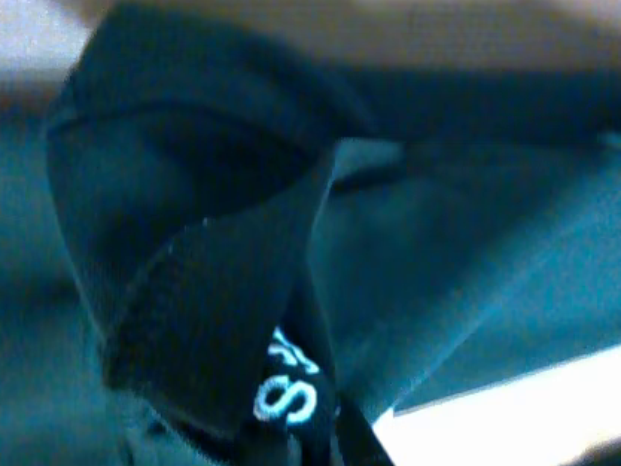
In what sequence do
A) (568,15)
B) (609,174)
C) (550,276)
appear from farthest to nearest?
(550,276), (609,174), (568,15)

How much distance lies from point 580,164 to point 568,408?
0.695 feet

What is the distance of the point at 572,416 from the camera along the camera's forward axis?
365 millimetres

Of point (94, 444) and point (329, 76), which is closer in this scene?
point (329, 76)

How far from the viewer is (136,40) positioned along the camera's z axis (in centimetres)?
16.8

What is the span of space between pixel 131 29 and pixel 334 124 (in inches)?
3.22

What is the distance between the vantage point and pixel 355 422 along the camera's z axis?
0.257 feet

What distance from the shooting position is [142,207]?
17.2 cm

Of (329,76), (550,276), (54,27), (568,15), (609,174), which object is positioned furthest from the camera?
(550,276)

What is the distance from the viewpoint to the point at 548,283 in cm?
28.2

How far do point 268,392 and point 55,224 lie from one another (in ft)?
0.45

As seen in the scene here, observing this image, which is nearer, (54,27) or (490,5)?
(54,27)

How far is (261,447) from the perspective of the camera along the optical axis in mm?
69

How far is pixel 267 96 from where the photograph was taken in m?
0.19

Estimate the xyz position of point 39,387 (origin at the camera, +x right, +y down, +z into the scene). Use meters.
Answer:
(-0.118, 0.068, 0.208)

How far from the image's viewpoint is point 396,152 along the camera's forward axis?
21.4 cm

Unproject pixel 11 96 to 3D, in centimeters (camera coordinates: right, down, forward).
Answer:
(-10.3, -4.7, 16.7)

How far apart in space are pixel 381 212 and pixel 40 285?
14.9 cm

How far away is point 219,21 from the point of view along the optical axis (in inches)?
6.97

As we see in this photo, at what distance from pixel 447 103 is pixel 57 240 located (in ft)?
0.57

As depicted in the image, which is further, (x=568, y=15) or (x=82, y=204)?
(x=568, y=15)

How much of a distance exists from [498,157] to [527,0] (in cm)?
6.8

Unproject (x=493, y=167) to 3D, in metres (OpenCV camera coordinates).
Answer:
(0.087, -0.031, 0.230)
